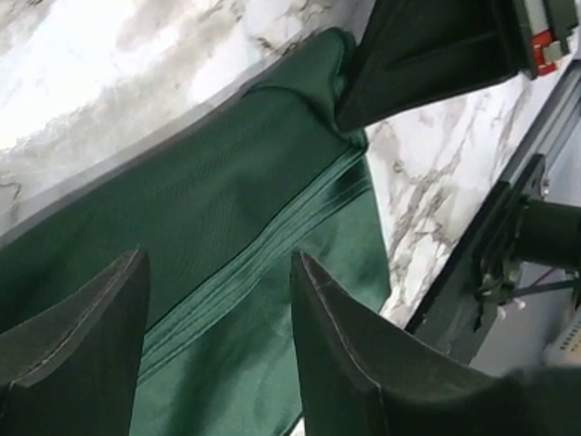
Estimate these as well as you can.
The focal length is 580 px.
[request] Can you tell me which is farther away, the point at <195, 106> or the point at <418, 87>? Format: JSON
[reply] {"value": "point at <418, 87>"}
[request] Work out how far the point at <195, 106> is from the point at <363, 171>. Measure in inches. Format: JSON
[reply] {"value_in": 4.6}
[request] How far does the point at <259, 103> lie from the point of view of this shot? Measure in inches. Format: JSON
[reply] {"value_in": 9.1}
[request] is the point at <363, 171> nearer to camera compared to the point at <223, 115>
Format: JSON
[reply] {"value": false}
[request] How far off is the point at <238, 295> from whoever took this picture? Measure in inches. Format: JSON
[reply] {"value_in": 9.5}
